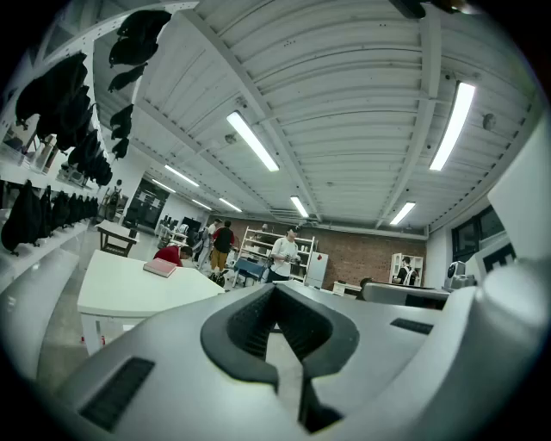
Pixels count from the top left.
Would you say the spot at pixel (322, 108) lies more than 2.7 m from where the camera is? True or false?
False
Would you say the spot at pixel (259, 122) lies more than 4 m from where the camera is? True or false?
False
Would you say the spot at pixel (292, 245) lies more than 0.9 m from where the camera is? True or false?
True
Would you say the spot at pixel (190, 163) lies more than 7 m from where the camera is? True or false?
False
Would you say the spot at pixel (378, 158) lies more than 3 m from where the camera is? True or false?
False
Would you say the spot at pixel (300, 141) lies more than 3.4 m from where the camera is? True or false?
False
